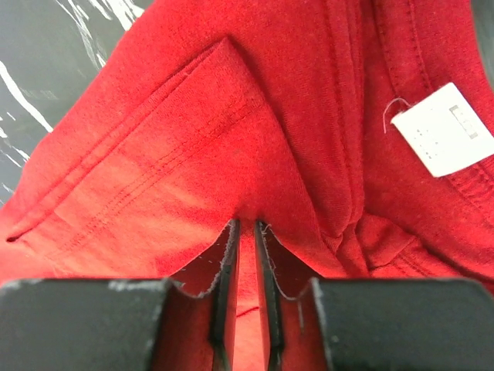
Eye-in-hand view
**Question:** Do you need to move left to be aligned with the small white label? Reply YES or NO.
**Answer:** NO

**Question:** How far is the fingertip position from the red cloth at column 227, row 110 in centimetres?
**Answer:** around 5.7 cm

